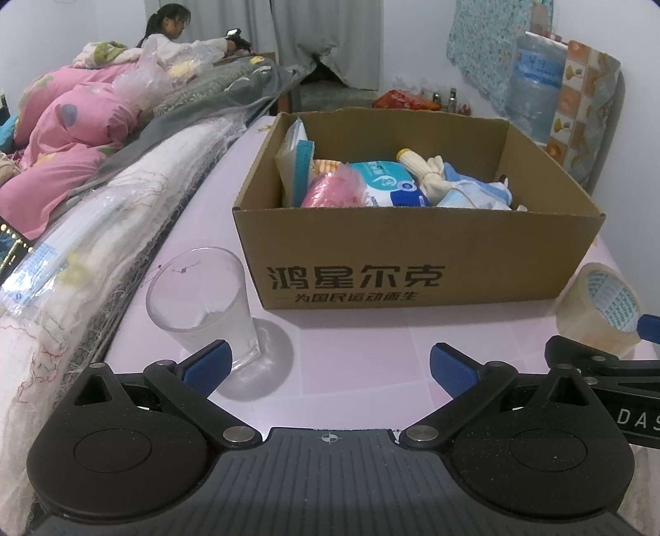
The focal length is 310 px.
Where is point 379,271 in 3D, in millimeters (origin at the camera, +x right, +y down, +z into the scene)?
(37, 0, 232)

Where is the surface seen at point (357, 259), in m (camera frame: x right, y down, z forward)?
(0.019, -0.009, 0.223)

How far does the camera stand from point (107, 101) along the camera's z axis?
452mm

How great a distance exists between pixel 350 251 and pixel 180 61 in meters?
0.926

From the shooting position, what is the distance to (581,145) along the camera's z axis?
2.146 feet

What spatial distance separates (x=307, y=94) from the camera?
237.2 centimetres

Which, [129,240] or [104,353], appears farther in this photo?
[129,240]

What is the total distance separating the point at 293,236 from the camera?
20.9 cm

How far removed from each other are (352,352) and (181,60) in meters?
0.973

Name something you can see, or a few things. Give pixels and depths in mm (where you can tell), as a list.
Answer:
- pink bag (334, 190): 270 mm
- clear glass (206, 305)
- cardboard box (417, 252): 218 mm
- pink desk (355, 342): 246 mm
- wipes packet (386, 182): 309 mm

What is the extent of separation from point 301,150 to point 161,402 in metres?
0.239

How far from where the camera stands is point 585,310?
0.654ft

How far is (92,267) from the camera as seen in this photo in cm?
25.1

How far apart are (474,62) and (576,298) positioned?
2.005 m

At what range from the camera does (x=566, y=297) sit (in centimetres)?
23.4

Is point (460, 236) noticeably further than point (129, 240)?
No

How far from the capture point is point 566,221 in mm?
189

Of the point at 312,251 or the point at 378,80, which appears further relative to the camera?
the point at 378,80
